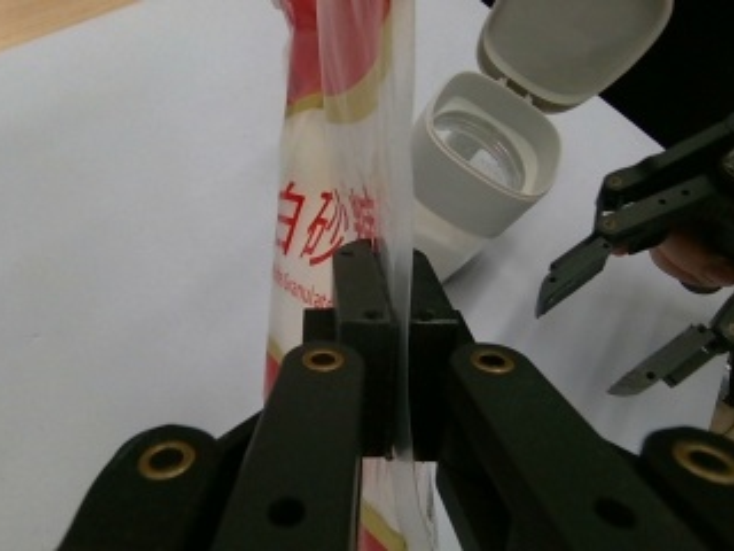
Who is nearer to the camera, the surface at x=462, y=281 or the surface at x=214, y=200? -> the surface at x=214, y=200
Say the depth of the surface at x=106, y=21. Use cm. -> roughly 32.6 cm
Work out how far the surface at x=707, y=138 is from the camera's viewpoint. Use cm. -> roughly 22.8 cm
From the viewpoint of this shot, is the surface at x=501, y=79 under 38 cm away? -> yes
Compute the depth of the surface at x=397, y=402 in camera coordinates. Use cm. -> roughly 8.6 cm
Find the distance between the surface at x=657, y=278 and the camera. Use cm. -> roughly 42.2 cm
